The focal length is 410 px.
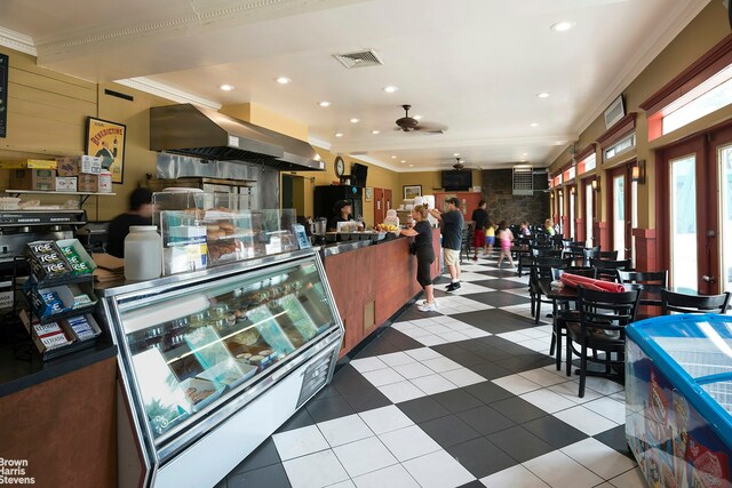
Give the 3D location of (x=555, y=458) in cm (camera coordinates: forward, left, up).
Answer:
(228, -105, -119)

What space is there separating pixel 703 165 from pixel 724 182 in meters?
0.29

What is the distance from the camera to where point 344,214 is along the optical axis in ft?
24.8

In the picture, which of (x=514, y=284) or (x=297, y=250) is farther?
(x=514, y=284)

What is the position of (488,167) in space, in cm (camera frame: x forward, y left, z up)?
(1564, -468, 292)

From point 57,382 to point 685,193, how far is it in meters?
5.60

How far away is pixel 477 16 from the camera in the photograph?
3.05 meters

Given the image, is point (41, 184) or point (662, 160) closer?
point (41, 184)

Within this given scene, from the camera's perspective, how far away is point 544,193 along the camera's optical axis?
15.7 m

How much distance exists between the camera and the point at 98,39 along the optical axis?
3721 mm

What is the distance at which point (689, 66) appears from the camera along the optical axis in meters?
3.70

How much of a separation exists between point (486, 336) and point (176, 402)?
3487 millimetres

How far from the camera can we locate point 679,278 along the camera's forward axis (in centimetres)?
466

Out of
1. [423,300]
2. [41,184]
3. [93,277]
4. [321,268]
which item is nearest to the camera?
[93,277]

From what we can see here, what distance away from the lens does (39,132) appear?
4121 millimetres

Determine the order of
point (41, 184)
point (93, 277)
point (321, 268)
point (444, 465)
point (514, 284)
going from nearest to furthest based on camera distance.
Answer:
point (93, 277), point (444, 465), point (321, 268), point (41, 184), point (514, 284)

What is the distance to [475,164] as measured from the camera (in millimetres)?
14688

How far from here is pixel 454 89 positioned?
232 inches

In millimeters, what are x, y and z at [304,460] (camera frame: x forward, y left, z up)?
(2270, 338, -1194)

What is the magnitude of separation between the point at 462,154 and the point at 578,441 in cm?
1078

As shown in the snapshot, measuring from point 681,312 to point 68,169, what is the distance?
5.58 m

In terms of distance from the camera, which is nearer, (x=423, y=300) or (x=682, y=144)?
(x=682, y=144)

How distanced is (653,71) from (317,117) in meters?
5.01
